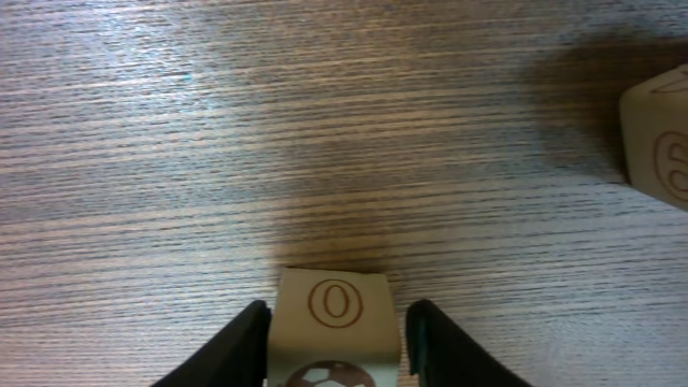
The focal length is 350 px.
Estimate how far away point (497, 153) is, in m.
0.09
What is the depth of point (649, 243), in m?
0.10
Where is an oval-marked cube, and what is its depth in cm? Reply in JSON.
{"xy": [656, 101], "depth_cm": 7.8}
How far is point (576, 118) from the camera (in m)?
0.09
